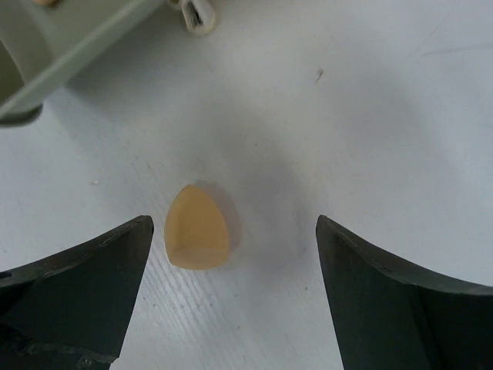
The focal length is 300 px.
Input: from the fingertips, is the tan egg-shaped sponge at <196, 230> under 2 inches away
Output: Yes
